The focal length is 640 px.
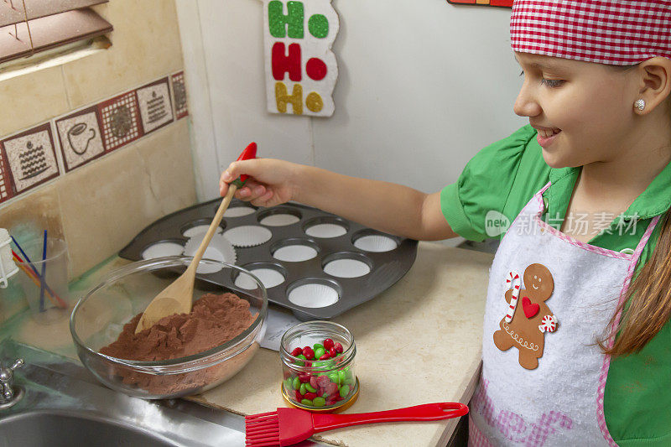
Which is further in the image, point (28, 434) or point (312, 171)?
point (312, 171)

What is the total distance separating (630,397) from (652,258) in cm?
18

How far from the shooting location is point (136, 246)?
1.21 meters

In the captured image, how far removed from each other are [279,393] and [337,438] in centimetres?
12

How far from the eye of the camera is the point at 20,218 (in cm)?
102

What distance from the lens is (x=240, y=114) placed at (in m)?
1.35

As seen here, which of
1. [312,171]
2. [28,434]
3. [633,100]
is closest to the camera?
[633,100]

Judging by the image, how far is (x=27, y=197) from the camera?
1030 mm

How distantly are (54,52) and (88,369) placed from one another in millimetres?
543

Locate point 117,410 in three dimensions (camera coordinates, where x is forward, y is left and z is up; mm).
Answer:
(861, 292, -251)

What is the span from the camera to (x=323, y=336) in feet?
3.04

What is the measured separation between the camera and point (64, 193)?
3.61ft

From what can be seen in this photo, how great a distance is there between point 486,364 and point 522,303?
0.36 feet

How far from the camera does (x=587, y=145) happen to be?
0.77m

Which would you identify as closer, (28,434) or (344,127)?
(28,434)

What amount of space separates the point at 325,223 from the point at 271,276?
0.21 meters

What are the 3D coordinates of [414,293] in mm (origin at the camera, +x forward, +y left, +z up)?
(1095, -135, -119)

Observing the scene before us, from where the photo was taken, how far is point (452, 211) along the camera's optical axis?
1.06m

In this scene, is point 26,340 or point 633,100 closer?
point 633,100

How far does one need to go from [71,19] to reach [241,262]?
0.50 meters

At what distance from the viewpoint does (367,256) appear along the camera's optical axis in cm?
115

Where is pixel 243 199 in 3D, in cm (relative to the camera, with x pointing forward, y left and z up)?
(113, 16, 4)

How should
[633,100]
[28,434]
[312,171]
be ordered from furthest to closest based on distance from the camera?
[312,171]
[28,434]
[633,100]
